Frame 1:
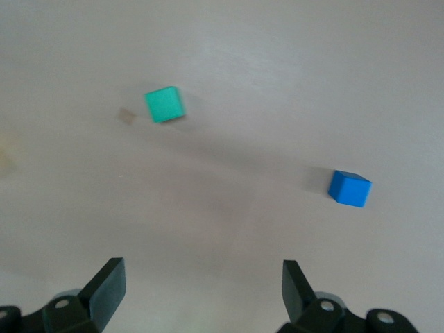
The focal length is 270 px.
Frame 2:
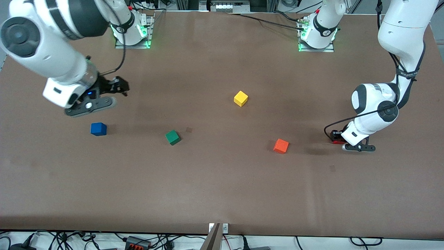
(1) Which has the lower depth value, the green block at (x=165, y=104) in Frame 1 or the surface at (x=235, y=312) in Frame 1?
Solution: The green block at (x=165, y=104) in Frame 1.
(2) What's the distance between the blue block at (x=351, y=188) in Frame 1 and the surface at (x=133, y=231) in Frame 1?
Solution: 42.8 cm.
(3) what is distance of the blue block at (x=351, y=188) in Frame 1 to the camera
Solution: 46.7 cm.
